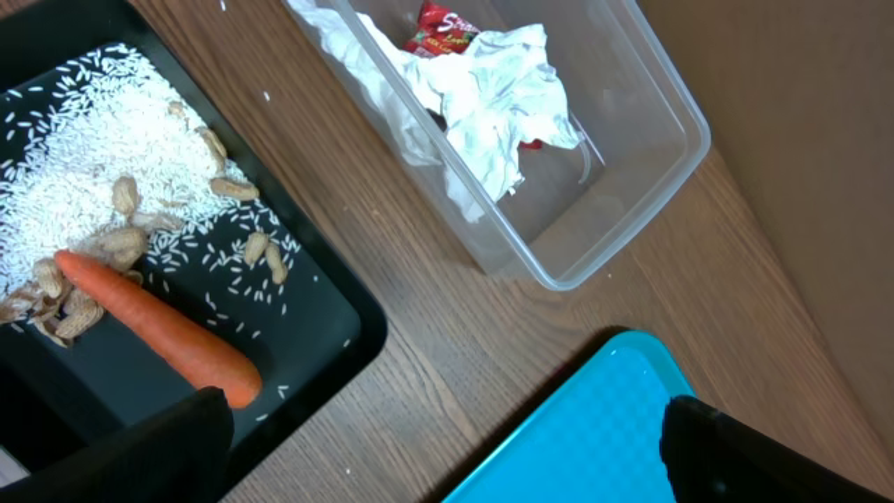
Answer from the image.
How far must you still advance to be level with the black tray at 104,383 (millimetres)? Leave out the unit. -> 135
How far does the hand have to reach forward to get level with the carrot at 206,361 (millimetres)? Leave out the unit. -> 138
distance left right from fingers to the black tray at 104,383 (millimetres)? -> left: 205
What side-to-side motion aligns the claw with the carrot at 206,361 (millimetres)? -> left: 142
